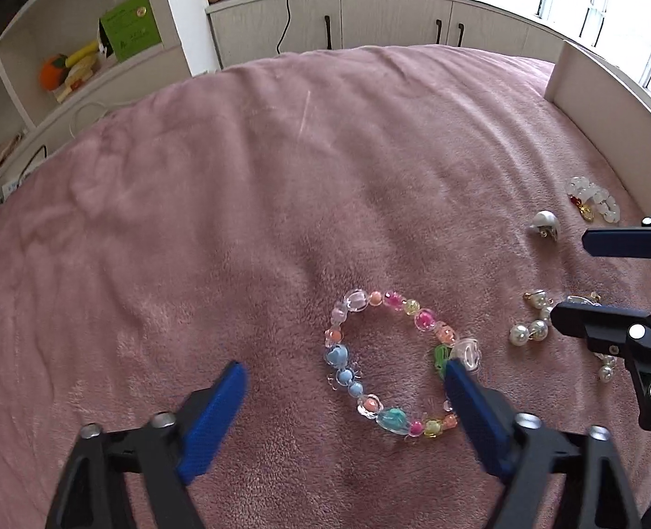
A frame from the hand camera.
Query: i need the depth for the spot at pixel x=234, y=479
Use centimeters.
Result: 10.2
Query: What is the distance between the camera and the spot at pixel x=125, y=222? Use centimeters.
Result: 18.7
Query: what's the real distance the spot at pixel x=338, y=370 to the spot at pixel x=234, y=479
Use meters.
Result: 0.077
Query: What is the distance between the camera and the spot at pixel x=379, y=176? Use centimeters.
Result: 18.0
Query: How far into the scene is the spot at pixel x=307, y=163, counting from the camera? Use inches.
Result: 7.5
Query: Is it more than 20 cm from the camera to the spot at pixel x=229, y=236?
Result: No
